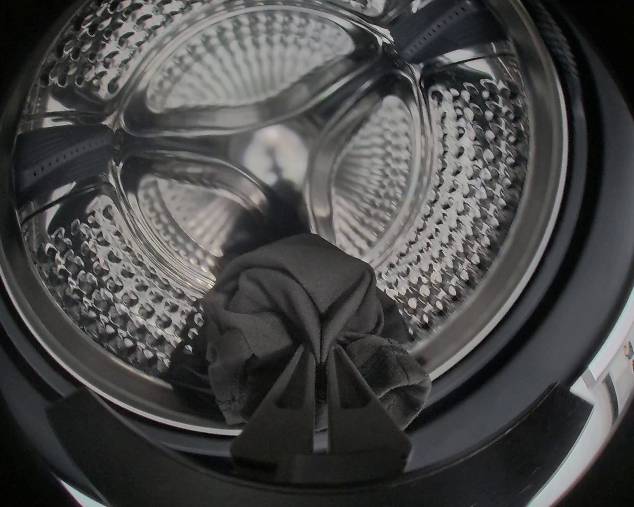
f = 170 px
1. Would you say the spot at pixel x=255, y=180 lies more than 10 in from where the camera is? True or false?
false
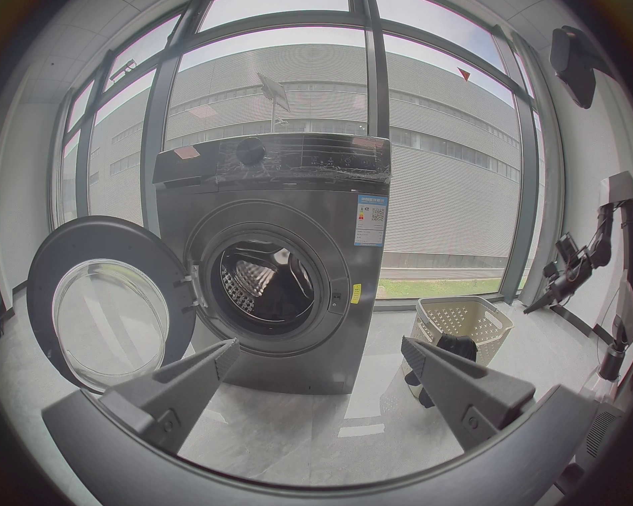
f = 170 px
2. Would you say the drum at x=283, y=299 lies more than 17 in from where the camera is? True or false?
true
